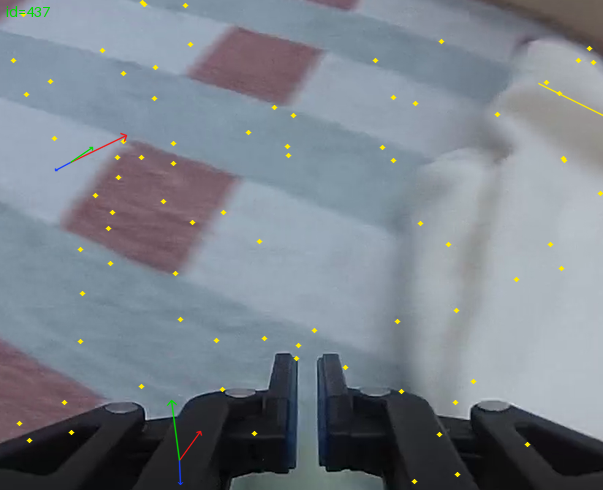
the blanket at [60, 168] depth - 0.272 m
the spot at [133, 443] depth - 0.087 m
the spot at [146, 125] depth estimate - 0.298 m
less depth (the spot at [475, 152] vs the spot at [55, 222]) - The spot at [55, 222]
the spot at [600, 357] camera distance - 0.228 m
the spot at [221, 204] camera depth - 0.269 m
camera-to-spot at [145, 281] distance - 0.237 m
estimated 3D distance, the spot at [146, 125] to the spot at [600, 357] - 0.268 m
